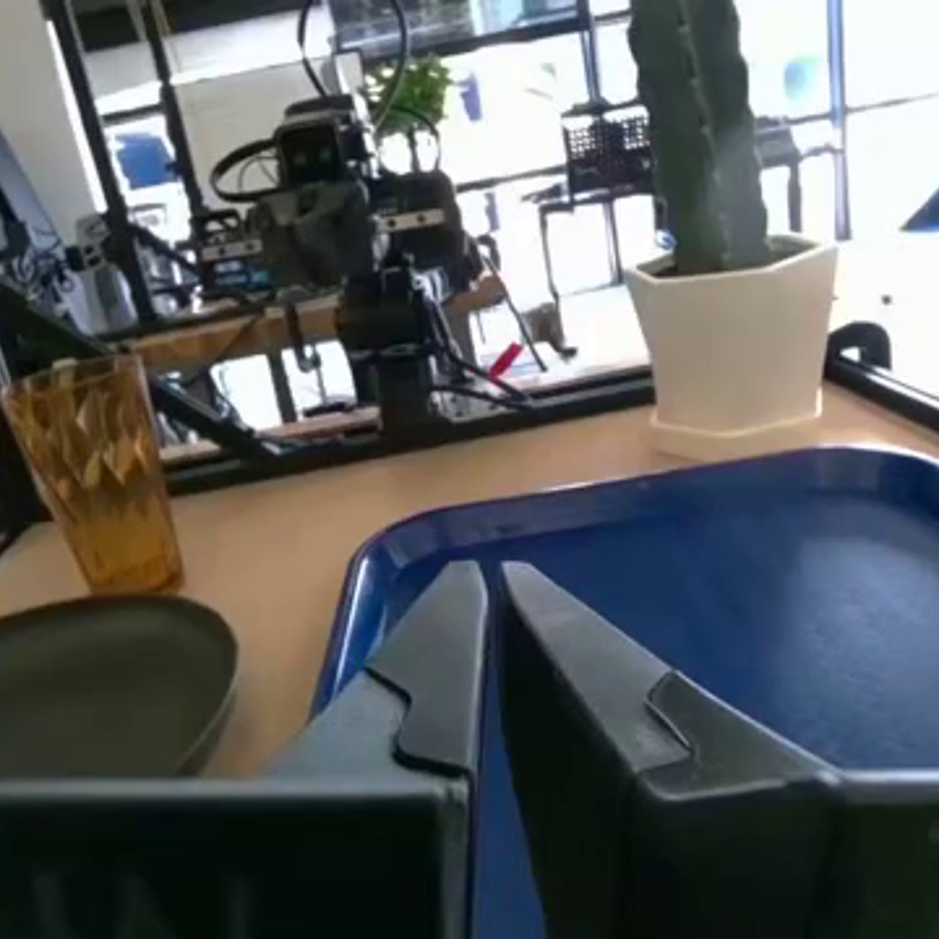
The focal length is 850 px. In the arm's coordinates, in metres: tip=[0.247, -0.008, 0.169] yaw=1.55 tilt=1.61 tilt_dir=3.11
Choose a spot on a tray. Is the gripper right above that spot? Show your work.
Tray: at (825, 575)
Spot straight below the gripper: below the picture
Offset right in the picture ≈ 0.165 m
Offset up in the picture ≈ 0.294 m
Picture right, in the arm's axes = (cos(yaw), sin(yaw)) = (cos(1.55), sin(1.55)) = (0.021, 1.000)
Picture up, in the arm's axes = (-sin(yaw), cos(yaw)) = (-1.000, 0.021)
Move = offset right × picture right + offset up × picture up = 0.165 × (0.021, 1.000) + 0.294 × (-1.000, 0.021) = (-0.291, 0.171) m
Target = tip + move = (0.247, -0.008) + (-0.291, 0.171) = (-0.044, 0.163) m
Distance to move = √((-0.291)² + 0.171²) = 0.338 m
Lined up (within 0.02 m)? 0.338 ≥ 0.02, so no
